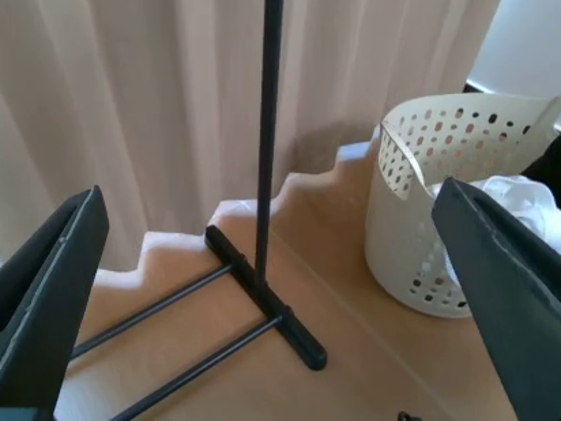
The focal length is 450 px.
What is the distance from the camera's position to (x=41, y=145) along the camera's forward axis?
0.721 m

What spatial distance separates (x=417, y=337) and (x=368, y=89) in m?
0.653

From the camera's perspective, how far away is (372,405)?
878 mm

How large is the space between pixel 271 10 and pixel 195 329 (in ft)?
2.198

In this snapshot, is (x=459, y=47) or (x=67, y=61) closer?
(x=67, y=61)

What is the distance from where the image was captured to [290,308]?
97.8 cm

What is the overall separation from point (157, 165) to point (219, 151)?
181 mm

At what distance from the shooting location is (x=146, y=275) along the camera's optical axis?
104.2 centimetres

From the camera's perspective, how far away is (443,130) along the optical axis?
108.7 centimetres

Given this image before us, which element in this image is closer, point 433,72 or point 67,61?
point 67,61

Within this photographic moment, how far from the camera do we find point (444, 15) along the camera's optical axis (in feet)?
4.071

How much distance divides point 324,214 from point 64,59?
0.783 meters

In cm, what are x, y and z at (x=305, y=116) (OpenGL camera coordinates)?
(6.2, 23.9, -114.6)

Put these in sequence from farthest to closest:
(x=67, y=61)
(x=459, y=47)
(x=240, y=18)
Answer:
(x=459, y=47) > (x=240, y=18) > (x=67, y=61)

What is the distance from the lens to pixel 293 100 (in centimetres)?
109.5

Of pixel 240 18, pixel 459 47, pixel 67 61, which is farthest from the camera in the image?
pixel 459 47

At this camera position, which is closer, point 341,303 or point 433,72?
point 341,303

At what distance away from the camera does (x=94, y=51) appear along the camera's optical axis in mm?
690

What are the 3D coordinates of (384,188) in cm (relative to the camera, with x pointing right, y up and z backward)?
(19.8, 4.1, -87.4)

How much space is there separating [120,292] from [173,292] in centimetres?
12.4

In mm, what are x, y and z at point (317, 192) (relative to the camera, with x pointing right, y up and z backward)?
(106, 50, -1296)

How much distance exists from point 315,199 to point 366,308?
14.37 inches

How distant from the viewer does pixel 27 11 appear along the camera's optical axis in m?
0.560
